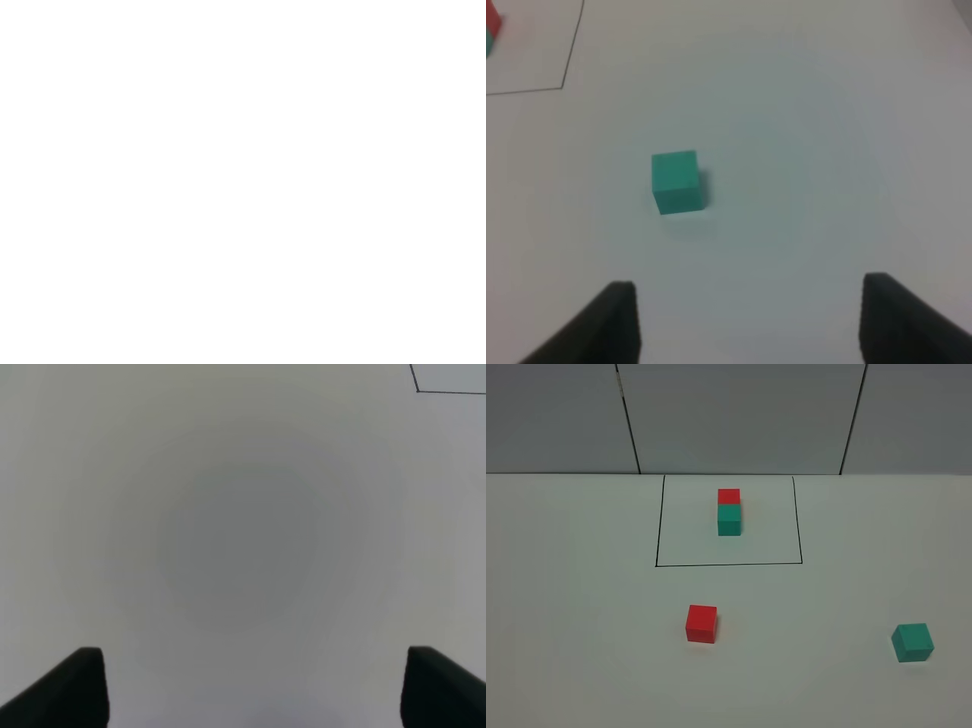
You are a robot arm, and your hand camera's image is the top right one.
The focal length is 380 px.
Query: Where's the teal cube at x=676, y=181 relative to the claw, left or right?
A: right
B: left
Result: B: left
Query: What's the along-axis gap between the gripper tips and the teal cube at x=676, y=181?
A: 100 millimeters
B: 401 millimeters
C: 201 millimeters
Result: C: 201 millimeters
